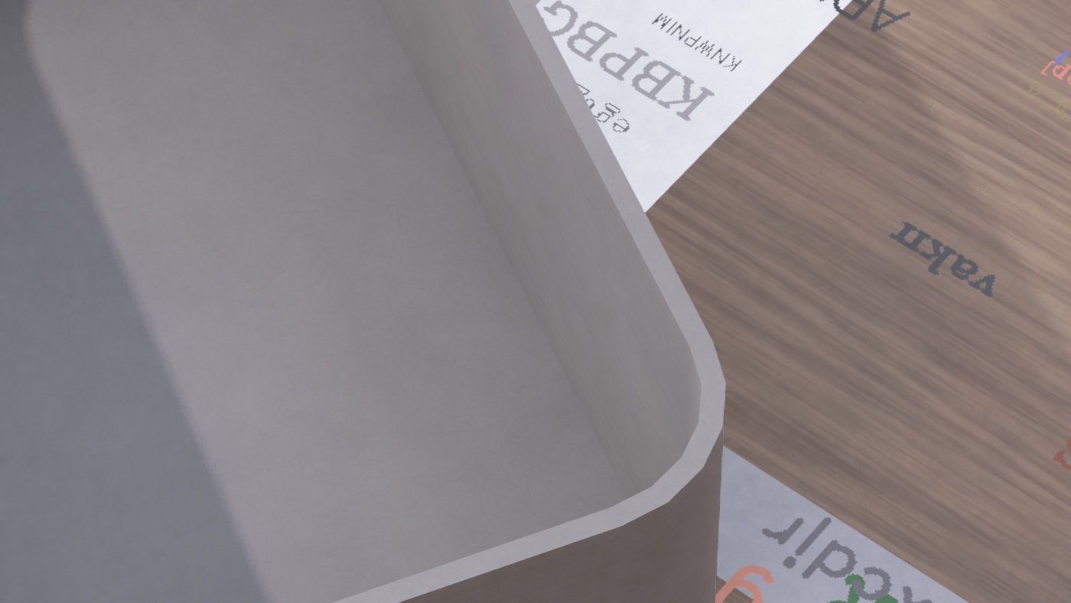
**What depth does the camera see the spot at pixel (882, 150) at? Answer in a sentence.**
The spot at pixel (882, 150) is at a depth of 93cm.

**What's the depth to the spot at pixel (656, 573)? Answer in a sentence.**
Along the camera's viewing axis, the spot at pixel (656, 573) is 78cm out.

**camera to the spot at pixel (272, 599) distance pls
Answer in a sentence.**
In this image, the depth of the spot at pixel (272, 599) is roughly 86cm.

